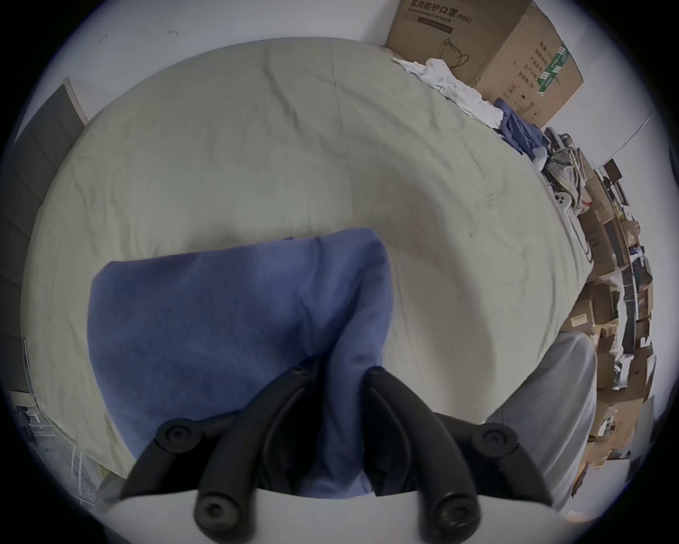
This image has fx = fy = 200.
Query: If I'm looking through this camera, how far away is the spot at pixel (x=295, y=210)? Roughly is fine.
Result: 16 centimeters
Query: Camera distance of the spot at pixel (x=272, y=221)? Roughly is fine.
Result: 15 centimeters
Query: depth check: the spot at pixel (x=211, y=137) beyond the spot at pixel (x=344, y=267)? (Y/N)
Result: Y
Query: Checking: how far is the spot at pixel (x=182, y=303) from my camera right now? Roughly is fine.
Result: 11 centimeters
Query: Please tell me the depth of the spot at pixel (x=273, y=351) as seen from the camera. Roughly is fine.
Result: 12 centimeters
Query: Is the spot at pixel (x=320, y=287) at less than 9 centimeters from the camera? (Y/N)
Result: N
